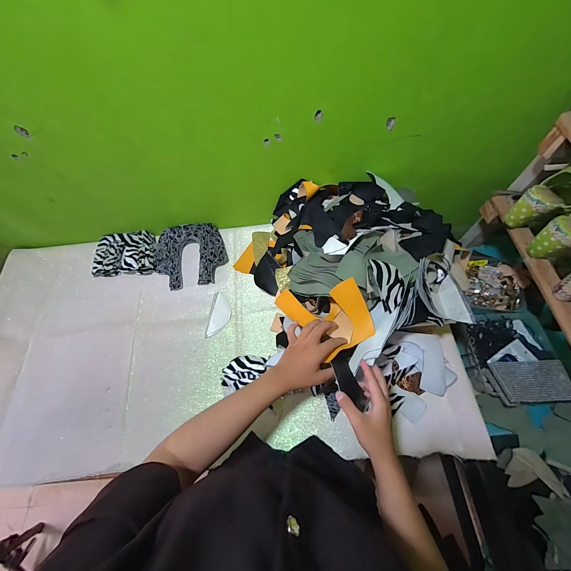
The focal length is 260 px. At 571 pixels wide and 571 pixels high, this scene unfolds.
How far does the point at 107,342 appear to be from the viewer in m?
0.674

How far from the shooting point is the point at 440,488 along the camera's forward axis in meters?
1.114

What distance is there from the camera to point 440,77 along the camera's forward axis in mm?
464

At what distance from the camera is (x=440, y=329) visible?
62.0 cm

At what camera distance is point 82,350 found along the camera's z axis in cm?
67.5

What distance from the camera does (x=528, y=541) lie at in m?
0.548

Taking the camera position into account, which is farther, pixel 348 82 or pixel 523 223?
pixel 523 223

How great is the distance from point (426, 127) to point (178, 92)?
1.617 ft

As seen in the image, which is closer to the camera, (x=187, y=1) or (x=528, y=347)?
(x=187, y=1)

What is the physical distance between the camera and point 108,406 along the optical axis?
601mm

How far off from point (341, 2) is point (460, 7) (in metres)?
0.179

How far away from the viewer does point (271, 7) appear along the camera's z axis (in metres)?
0.365

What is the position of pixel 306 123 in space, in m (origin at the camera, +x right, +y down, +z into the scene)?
(0.043, -0.324, 0.519)

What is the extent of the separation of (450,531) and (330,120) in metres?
1.525

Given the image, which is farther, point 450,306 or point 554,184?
point 554,184

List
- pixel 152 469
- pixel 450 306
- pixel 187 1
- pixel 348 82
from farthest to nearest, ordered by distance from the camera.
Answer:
1. pixel 450 306
2. pixel 348 82
3. pixel 187 1
4. pixel 152 469

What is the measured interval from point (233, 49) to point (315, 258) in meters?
0.376

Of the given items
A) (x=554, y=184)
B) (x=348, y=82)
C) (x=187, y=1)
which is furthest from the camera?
(x=554, y=184)

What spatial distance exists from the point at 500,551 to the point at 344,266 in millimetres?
709

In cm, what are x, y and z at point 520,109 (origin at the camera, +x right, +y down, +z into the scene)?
(48.1, -36.1, 53.1)

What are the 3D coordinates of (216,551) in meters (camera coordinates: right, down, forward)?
(-0.054, 0.208, 0.204)

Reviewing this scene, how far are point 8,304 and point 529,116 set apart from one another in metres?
1.351

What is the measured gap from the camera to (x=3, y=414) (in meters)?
0.616
